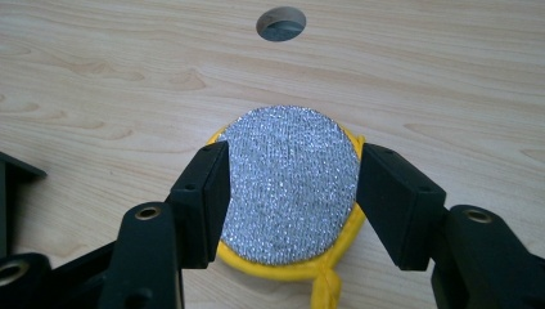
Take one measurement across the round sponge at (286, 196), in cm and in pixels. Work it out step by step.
Physical span ≈ 11.1 cm
Opposite edges: (286, 106), (286, 280)
Span in the image = 280 - 106 = 174 px
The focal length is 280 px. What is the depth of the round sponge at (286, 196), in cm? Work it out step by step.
Depth = focal length × physical span / span in the image = 280 × 11.1 / 174 = 17.9 cm
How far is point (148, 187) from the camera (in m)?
0.219
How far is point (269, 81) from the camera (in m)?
0.246
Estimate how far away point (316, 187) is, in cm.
16.7
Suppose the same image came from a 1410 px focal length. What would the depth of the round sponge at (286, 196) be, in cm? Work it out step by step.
Depth = focal length × physical span / span in the image = 1410 × 11.1 / 174 = 89.9 cm
